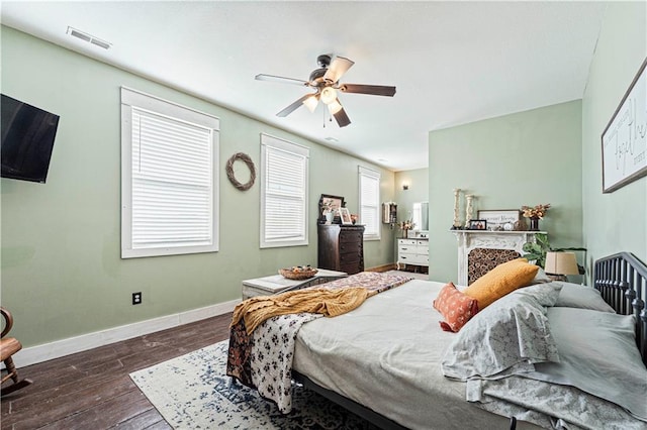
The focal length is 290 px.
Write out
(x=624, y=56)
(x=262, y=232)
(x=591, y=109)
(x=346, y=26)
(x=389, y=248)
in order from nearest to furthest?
(x=624, y=56) → (x=346, y=26) → (x=591, y=109) → (x=262, y=232) → (x=389, y=248)

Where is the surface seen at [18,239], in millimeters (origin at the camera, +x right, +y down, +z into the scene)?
(-2558, 208, 2393)

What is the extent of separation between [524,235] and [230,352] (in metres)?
4.03

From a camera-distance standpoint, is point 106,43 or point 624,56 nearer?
point 624,56

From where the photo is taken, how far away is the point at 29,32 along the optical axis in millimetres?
2439

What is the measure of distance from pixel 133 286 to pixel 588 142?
525cm

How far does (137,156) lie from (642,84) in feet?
12.9

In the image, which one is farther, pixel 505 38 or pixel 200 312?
pixel 200 312

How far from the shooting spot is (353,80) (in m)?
3.16

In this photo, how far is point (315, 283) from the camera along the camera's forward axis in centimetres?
331

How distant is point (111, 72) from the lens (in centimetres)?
294

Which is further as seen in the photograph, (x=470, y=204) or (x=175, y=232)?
(x=470, y=204)

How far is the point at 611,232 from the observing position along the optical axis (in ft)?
6.79

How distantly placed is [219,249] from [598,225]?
4.11 m

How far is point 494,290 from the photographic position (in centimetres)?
173

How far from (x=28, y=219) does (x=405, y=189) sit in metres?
7.35

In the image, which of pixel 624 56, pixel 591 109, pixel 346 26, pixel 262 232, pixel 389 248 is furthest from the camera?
pixel 389 248

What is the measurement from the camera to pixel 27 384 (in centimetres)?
213

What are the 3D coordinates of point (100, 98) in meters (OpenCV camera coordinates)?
(-2.24, -1.17, 2.87)

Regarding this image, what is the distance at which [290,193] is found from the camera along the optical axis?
495 centimetres

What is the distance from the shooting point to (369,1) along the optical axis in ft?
6.77

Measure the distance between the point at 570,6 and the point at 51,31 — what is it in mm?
4167

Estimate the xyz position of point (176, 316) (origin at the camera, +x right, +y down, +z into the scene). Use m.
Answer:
(-1.74, 1.20, 3.38)
